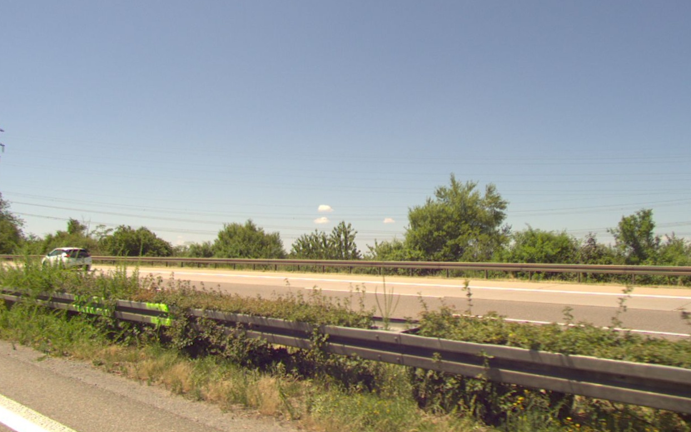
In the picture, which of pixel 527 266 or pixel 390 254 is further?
pixel 390 254

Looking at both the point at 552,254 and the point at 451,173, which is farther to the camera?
the point at 451,173

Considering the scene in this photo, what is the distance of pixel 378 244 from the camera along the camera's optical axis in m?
33.2

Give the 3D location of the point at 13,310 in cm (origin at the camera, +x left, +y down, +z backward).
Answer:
(648, 179, -1072)

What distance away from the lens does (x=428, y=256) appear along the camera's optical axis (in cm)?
3082

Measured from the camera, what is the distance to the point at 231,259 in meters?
40.1

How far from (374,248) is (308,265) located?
22.6 feet

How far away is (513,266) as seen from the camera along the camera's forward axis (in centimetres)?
2342

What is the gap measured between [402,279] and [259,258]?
15.5 metres

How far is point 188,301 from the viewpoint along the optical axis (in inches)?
288

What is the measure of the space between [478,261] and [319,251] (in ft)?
34.8

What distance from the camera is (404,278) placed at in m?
26.3

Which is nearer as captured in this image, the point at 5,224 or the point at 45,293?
the point at 45,293

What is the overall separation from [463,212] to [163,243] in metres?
33.4

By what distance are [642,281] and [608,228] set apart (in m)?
2.57

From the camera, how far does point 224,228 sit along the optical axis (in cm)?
4352

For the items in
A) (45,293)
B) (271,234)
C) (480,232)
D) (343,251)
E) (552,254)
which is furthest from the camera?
(271,234)

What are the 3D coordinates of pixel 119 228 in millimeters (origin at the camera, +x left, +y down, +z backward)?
(21713, 1176, -53146)

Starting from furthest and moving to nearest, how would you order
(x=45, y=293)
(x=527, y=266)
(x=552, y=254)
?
(x=552, y=254) → (x=527, y=266) → (x=45, y=293)

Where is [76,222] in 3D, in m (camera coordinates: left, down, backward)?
(30.14, 0.67, -62.20)

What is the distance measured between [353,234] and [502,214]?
8859mm

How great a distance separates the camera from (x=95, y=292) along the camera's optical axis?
29.4ft

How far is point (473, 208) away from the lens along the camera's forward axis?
98.8ft
